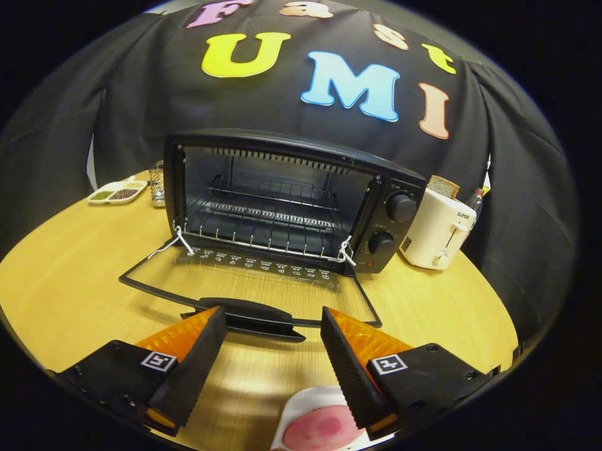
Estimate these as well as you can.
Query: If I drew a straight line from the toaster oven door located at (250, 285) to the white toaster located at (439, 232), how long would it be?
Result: Looks like 33.7 centimeters.
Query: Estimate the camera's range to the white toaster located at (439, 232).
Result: It's 31.1 centimeters away.
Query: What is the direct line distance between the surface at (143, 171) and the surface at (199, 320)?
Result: About 81.0 centimeters apart.
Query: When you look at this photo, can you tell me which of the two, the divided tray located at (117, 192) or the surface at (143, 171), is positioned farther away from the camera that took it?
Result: The surface at (143, 171) lies farther out.
